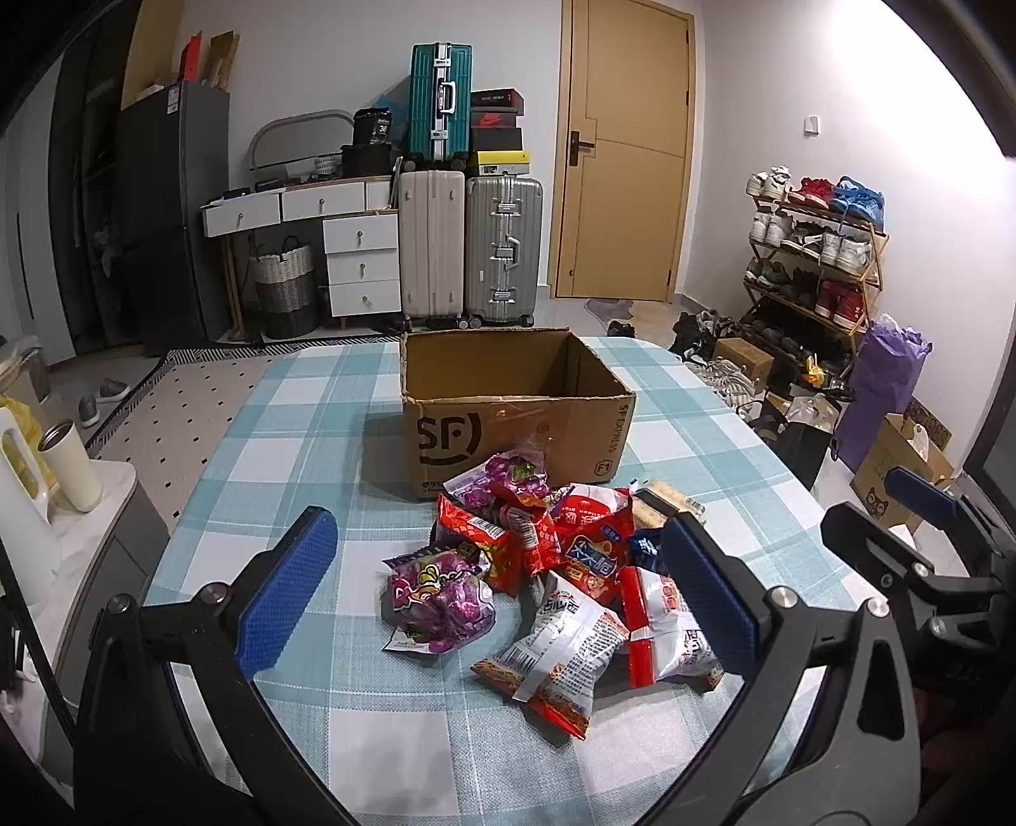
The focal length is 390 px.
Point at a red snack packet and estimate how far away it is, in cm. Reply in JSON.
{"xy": [456, 526], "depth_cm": 25.1}
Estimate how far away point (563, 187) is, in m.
2.019
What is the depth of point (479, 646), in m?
0.226
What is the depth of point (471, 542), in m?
0.245
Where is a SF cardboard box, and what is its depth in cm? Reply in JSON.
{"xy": [541, 411], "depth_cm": 31.6}
